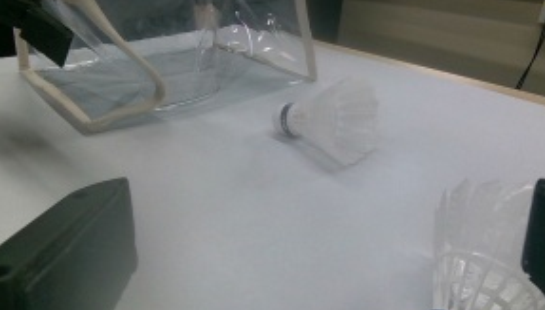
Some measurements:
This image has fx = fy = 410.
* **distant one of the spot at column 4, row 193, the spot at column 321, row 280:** the spot at column 4, row 193
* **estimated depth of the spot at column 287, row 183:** 27 cm
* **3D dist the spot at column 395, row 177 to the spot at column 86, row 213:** 24 cm
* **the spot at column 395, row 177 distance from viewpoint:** 28 cm
